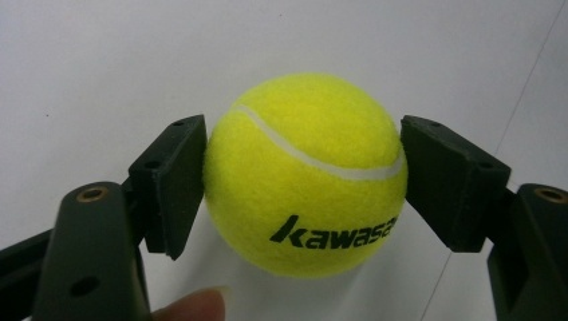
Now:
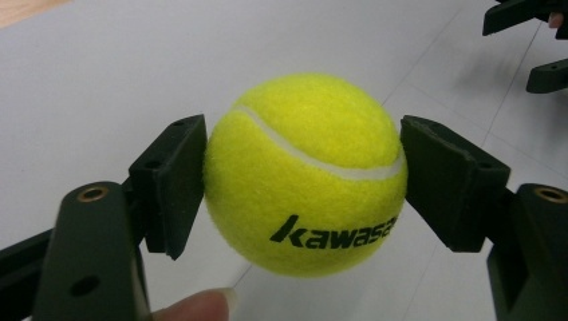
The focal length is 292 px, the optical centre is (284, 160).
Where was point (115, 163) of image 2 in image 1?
out of view
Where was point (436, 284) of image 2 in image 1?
out of view
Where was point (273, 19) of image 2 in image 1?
[226, 46]
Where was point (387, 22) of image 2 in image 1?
[447, 17]
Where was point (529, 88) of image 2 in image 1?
moved
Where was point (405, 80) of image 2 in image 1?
hidden
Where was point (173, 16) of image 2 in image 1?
[14, 69]
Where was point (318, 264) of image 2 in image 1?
on the gripper
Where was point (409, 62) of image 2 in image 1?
[495, 115]
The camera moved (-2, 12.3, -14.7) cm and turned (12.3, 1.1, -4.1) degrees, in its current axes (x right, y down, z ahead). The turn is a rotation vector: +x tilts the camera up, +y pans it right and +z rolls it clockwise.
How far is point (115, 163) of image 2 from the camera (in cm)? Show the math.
Match in image 1: out of view, so can't triangulate
Estimated depth: about 20.2 cm
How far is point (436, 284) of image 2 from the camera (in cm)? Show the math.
Match in image 1: out of view, so can't triangulate
Estimated depth: about 19.2 cm
